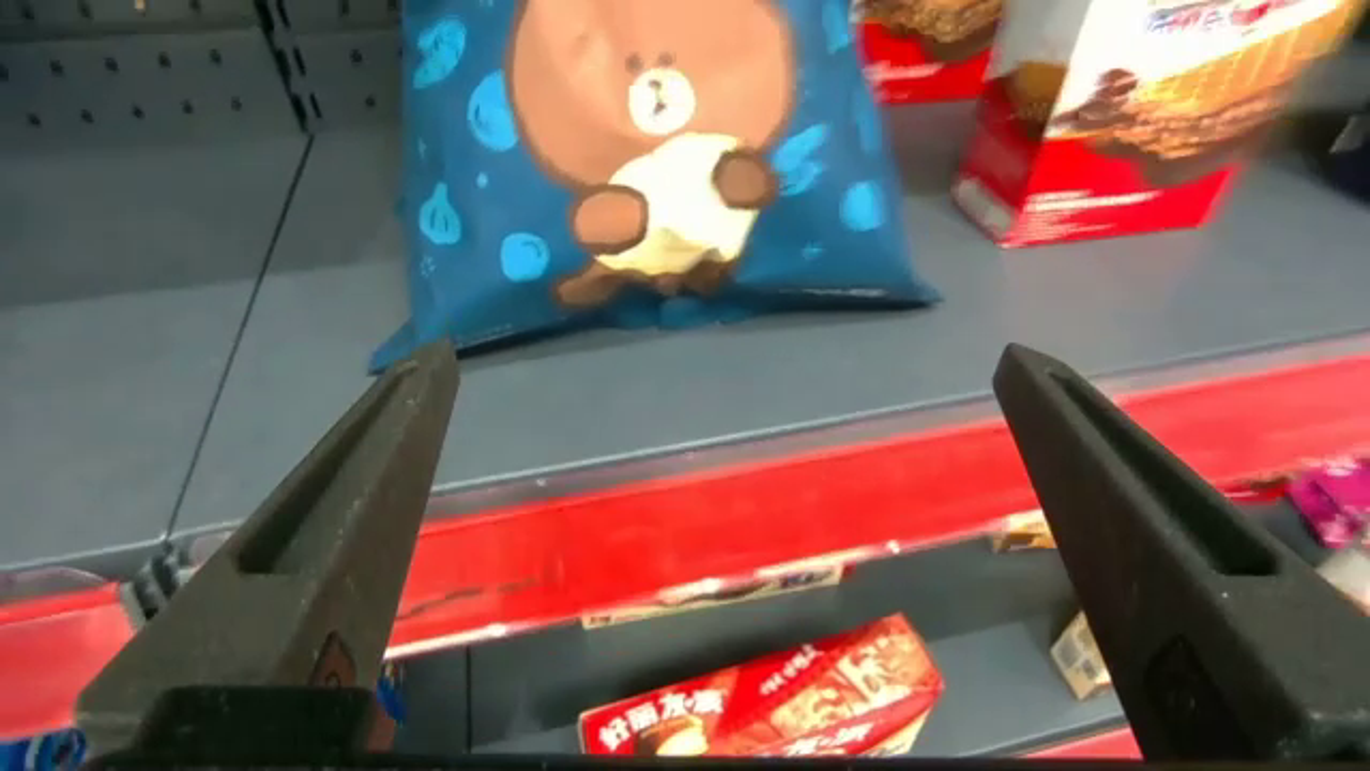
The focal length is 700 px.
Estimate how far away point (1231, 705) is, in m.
0.07
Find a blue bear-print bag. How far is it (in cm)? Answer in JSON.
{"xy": [653, 178], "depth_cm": 22.3}
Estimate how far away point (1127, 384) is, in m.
0.25
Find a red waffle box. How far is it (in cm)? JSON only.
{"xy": [1139, 86], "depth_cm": 27.1}
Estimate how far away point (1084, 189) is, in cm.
29.9
